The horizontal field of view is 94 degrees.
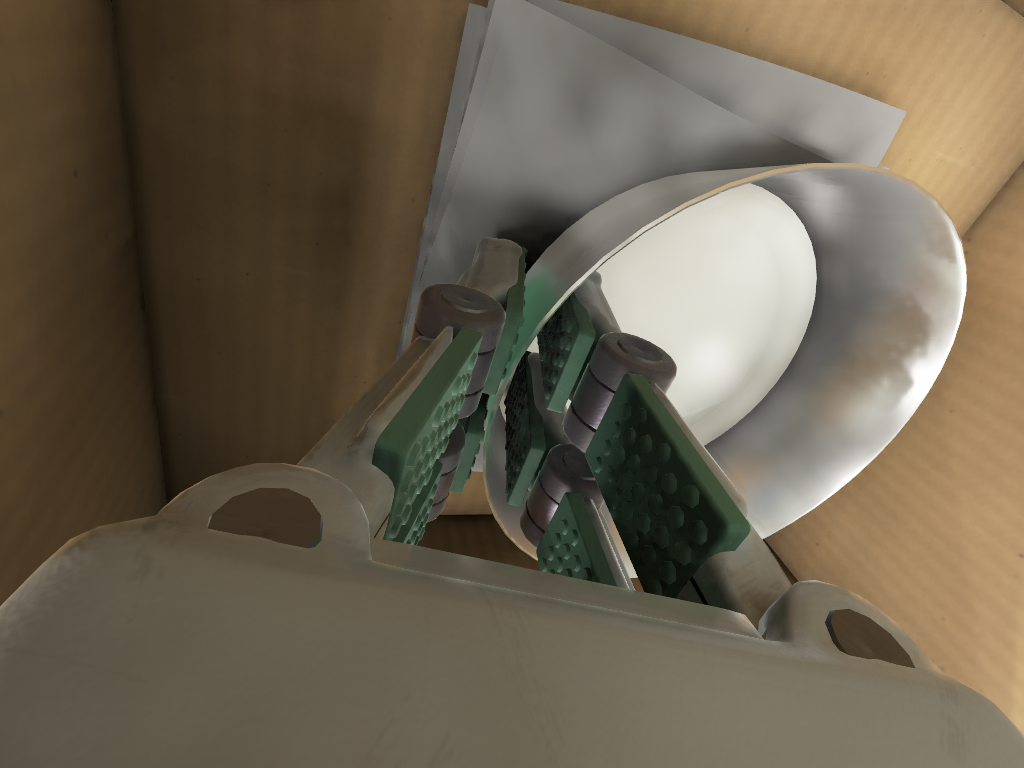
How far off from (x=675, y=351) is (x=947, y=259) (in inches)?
2.89

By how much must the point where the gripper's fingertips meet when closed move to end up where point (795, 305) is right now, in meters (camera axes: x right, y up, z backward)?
(0.098, 0.020, -0.037)

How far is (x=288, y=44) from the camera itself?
0.369 ft

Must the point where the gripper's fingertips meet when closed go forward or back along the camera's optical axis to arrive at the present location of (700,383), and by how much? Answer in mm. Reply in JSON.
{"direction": "forward", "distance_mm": 52}

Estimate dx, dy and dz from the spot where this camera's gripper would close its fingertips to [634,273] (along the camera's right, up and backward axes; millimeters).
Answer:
(37, 27, -17)

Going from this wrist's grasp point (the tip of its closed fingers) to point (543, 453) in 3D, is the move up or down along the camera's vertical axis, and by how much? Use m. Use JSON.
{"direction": "down", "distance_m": 0.023}

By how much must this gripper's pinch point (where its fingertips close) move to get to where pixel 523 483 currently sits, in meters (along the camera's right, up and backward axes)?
(0.002, -0.031, 0.015)

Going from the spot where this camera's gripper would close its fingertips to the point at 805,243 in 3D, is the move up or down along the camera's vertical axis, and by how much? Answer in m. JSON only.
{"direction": "up", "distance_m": 0.037}

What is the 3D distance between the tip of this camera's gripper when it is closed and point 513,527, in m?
0.050

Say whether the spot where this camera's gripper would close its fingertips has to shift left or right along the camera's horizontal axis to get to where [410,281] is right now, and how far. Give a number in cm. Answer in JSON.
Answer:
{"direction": "left", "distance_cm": 3.4}

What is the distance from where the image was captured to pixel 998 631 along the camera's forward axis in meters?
0.187

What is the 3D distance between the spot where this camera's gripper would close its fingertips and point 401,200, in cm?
5.8

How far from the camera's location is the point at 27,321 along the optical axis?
8.2 cm

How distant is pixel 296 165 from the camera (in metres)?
0.127

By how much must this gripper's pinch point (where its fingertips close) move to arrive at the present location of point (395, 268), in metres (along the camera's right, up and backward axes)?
(-0.037, 0.030, -0.022)

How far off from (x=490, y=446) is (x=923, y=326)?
12.8 cm

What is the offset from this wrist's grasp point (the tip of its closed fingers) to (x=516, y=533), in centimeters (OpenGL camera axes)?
(0.1, -5.1, -1.1)

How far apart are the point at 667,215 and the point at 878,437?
12.3 cm

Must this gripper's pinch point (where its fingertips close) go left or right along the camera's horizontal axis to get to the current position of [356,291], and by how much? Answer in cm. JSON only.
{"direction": "left", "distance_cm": 5.0}

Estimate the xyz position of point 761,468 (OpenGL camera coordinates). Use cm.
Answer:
(9.5, -3.2, -18.1)
